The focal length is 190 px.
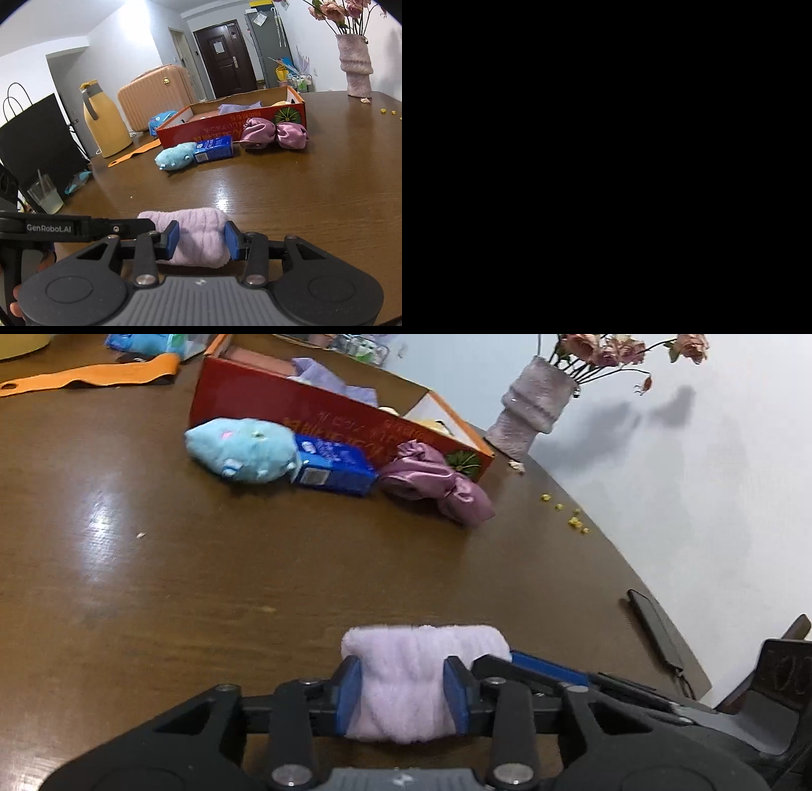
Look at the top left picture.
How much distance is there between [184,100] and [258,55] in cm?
263.6

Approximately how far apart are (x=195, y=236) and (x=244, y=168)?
0.611ft

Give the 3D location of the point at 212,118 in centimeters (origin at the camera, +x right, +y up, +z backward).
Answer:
(2.0, 12.2, -34.9)

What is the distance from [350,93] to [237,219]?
0.66 m

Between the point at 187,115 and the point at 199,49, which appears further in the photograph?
the point at 199,49

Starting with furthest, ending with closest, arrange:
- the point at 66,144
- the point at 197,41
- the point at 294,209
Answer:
the point at 197,41 > the point at 66,144 > the point at 294,209

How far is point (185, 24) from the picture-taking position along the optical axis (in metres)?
3.42

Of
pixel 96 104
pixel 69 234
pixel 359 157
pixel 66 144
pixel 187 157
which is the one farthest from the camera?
pixel 96 104

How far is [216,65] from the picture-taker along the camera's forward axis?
4.09 m

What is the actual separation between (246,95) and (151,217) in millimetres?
472

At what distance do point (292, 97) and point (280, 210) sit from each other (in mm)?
330

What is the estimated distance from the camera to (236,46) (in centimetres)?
366.5

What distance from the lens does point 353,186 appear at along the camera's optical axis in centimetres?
18.0

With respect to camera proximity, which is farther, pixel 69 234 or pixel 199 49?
pixel 199 49

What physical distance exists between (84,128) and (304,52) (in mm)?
4361

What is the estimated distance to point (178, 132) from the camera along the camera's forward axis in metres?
0.39

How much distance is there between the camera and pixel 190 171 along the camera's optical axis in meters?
0.34

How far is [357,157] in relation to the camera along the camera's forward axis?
216mm

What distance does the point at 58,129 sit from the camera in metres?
0.46

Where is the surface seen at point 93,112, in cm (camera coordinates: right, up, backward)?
(-37.5, 23.8, -53.7)

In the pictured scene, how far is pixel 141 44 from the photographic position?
2262mm

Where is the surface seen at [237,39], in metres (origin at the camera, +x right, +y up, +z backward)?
(0.877, 3.462, -3.543)

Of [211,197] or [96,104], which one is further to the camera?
[96,104]
